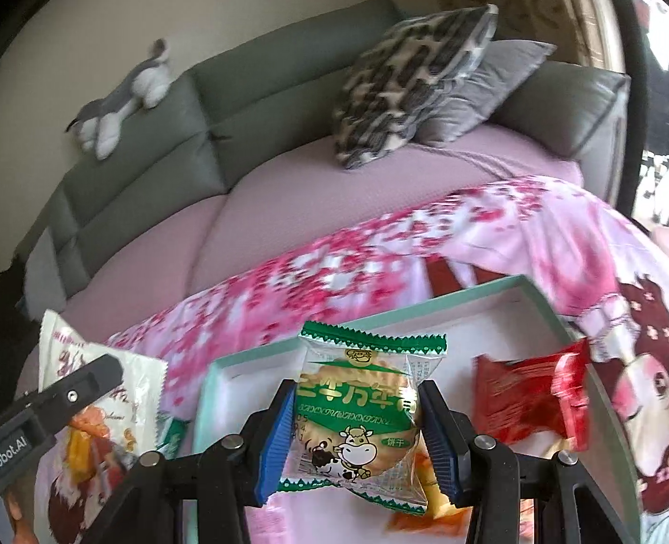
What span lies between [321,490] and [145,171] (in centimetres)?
113.0

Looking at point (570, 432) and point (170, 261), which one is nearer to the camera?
point (570, 432)

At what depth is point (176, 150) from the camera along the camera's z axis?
2.831 feet

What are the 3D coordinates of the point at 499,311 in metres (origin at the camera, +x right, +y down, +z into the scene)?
(0.135, 0.029, 0.211)

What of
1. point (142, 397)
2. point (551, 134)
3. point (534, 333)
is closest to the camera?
point (142, 397)

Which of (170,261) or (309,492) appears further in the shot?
(170,261)

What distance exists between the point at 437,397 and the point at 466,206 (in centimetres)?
30.5

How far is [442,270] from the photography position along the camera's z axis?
0.273m

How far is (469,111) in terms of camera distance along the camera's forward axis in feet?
1.472

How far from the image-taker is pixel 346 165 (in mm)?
502

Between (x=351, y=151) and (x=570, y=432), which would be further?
(x=351, y=151)

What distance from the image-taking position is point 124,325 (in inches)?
18.70

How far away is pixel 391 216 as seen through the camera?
375mm

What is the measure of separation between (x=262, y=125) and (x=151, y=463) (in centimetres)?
93.8

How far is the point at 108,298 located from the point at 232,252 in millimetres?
469

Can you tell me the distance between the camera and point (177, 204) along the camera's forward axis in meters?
0.883

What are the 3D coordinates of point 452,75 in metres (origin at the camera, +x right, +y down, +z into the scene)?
(0.188, -0.344, 0.383)

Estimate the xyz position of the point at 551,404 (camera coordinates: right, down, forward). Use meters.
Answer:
(0.115, 0.067, 0.111)

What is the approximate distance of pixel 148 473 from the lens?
54 mm

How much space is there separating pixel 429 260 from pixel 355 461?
23.5 centimetres

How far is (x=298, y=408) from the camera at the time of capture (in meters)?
0.103

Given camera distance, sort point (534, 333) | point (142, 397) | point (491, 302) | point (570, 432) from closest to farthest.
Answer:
point (570, 432) → point (142, 397) → point (534, 333) → point (491, 302)

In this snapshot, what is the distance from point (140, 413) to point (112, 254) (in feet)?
3.614
